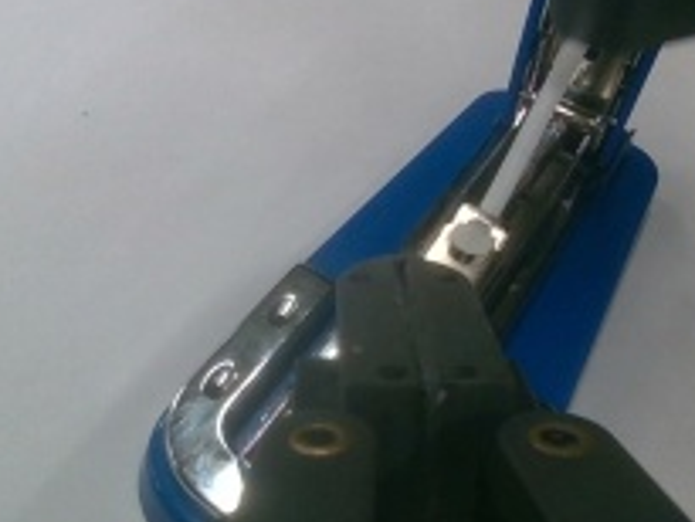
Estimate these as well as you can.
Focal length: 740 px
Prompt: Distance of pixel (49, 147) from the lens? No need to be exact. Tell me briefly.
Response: It's about 17 centimetres away.

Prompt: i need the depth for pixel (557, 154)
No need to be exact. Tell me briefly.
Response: Around 14 centimetres.

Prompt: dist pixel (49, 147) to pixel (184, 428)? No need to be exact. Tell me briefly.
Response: Around 9 centimetres.

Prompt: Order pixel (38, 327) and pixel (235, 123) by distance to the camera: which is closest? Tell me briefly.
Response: The nearer one is pixel (38, 327).

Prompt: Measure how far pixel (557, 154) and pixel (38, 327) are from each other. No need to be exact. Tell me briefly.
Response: Straight line: 11 centimetres.

